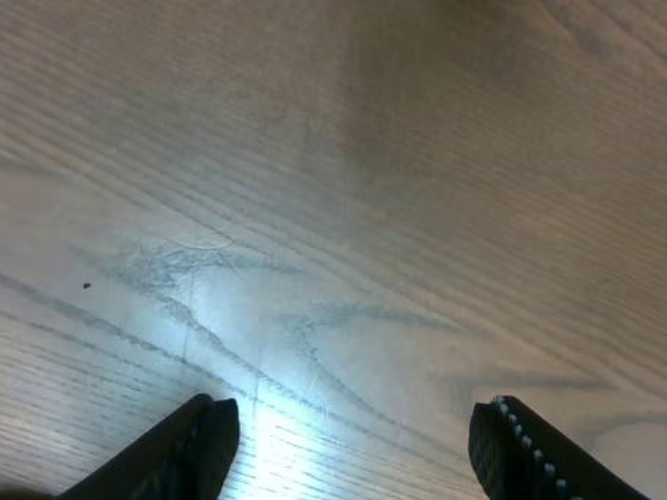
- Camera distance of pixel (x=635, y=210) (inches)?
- about 11.3 inches
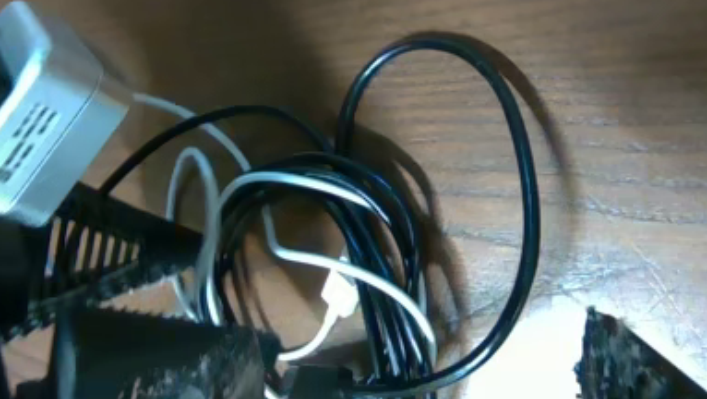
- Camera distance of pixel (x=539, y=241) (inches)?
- about 7.1 inches
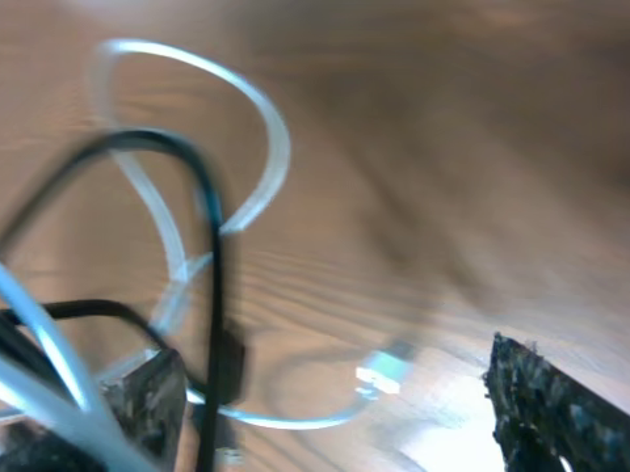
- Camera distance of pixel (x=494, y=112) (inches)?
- about 8.3 inches
